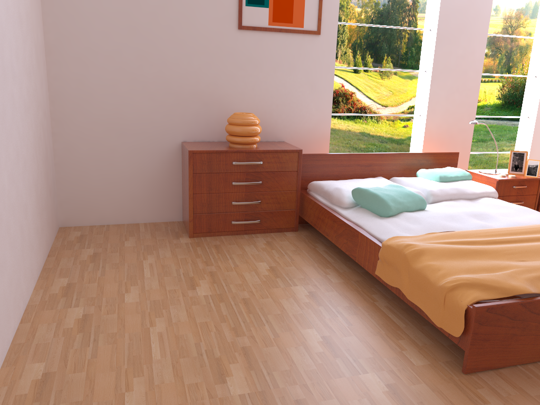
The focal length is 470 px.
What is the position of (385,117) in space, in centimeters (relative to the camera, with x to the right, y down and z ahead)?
(152, -112, 616)

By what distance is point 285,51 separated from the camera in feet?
11.6

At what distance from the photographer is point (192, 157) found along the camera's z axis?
10.3 feet

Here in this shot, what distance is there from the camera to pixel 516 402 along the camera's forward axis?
5.60 ft

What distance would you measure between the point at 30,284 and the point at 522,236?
257cm

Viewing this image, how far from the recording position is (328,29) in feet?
11.8

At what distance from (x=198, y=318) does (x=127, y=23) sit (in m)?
2.12

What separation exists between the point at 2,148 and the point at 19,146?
32 cm

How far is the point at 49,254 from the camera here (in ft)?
9.51

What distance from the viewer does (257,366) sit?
186 centimetres

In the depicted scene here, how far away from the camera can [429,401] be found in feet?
5.56

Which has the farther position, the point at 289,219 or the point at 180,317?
the point at 289,219

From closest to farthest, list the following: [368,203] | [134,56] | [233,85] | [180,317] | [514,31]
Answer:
[180,317]
[368,203]
[134,56]
[233,85]
[514,31]

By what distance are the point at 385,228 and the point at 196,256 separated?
1.18m

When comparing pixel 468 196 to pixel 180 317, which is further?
pixel 468 196

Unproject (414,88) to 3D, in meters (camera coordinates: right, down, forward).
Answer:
(1.89, -1.48, 6.10)

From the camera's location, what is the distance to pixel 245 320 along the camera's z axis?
220cm

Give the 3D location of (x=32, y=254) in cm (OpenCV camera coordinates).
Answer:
(-124, 27, 244)

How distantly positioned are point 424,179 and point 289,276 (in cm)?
153

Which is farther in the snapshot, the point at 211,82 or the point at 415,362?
the point at 211,82

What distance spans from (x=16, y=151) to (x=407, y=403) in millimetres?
1993

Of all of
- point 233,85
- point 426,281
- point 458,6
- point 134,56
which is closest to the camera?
point 426,281

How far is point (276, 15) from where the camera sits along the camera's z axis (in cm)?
345
